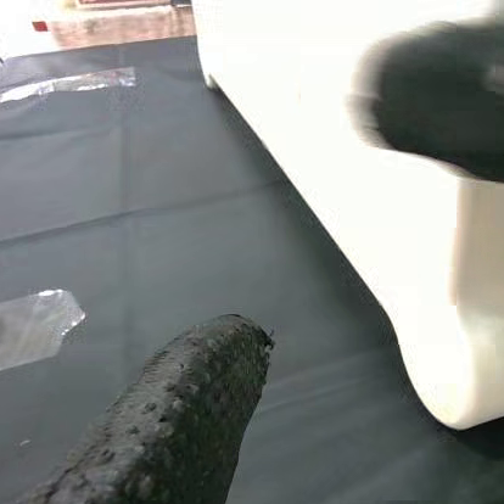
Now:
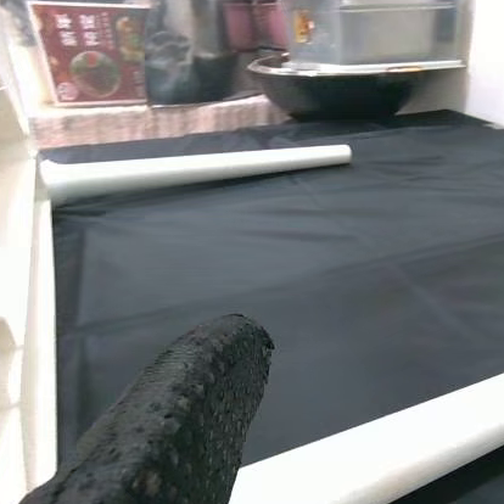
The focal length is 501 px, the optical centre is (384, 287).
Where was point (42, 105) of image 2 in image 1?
[63, 8]
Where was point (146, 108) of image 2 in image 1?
[169, 8]
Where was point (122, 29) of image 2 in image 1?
out of view
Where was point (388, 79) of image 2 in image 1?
out of view
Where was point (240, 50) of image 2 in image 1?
out of view
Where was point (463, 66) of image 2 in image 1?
out of view
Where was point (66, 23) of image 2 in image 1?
out of view
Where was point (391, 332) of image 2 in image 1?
hidden
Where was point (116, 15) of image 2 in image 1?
out of view
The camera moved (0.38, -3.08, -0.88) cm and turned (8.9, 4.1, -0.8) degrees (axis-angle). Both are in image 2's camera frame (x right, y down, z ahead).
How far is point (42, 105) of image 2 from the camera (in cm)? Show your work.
In image 1: (63, 8)
Lens distortion: small
Corrected for the turn = (63, 8) rotated by (-8.9, -4.1, 0.8) degrees = (39, 88)
Disparity in y = 88 − 105 = -17 px
Pixels from centre = 88 − 287 = -199 px
Depth = (focal length × move down − pixels from centre × move ahead) ÷ disparity = (501 × (-3.08) − (-199) × (-0.88)) ÷ (-17) = (-1543.08 − 175.12) ÷ (-17) = -1718.2 ÷ (-17) = 101.1 cm
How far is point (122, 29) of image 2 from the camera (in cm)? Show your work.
In image 1: out of view, so can't triangulate
Depth ≈ 101.0 cm
